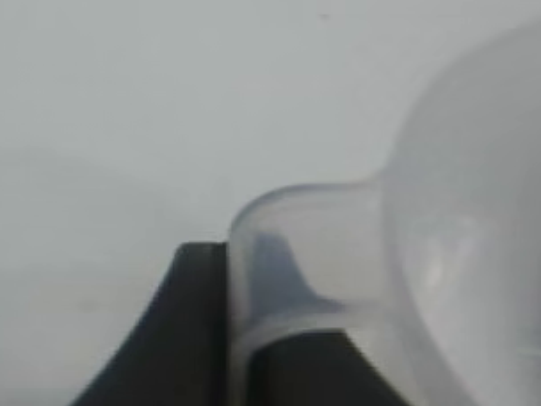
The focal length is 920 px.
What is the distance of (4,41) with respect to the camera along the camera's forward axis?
29.4 cm

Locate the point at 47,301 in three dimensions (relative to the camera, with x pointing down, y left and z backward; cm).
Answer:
(2.4, 5.5, -23.0)

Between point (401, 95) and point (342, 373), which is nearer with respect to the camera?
point (342, 373)

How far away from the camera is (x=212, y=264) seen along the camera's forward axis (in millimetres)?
112

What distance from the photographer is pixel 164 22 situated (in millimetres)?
304

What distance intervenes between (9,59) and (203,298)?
208mm

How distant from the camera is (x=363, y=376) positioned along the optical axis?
8.9cm

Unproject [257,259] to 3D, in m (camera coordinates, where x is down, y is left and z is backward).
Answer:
(0.007, 0.002, -0.114)

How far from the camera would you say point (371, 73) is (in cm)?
29.1

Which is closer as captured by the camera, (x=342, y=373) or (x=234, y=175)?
(x=342, y=373)

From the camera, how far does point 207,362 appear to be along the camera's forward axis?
9.1 centimetres

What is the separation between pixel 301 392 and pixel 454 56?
0.230 meters

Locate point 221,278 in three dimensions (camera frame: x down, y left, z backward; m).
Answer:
(0.009, 0.006, -0.108)

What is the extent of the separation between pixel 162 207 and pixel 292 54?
76 mm

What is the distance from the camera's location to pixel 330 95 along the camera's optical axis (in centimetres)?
28.4

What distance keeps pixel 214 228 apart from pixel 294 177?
29 mm

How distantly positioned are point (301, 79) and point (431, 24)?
0.054 metres

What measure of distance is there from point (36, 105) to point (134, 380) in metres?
0.202

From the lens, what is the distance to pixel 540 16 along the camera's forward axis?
1.028ft

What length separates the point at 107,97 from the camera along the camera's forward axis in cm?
27.9
